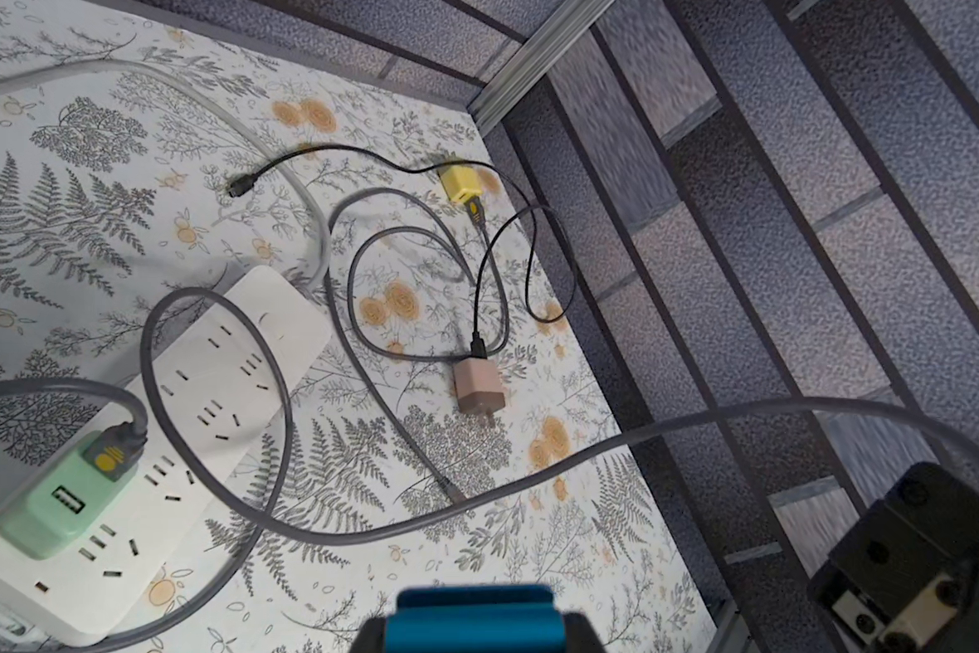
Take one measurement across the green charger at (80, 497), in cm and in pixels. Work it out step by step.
Real span: about 2.7 cm
Edges: (52, 465), (98, 517)
Apparent span = sqrt((98 - 52)^2 + (517 - 465)^2) = 69 px
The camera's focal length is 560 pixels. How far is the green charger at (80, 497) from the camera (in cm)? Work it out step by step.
Distance = focal length * real span / apparent span = 560 * 2.7 / 69 = 21.9 cm
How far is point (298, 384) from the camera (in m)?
0.41
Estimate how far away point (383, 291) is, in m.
0.52
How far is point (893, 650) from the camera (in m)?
0.18
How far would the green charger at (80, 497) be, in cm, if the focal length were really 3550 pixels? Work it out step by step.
Distance = focal length * real span / apparent span = 3550 * 2.7 / 69 = 138.9 cm
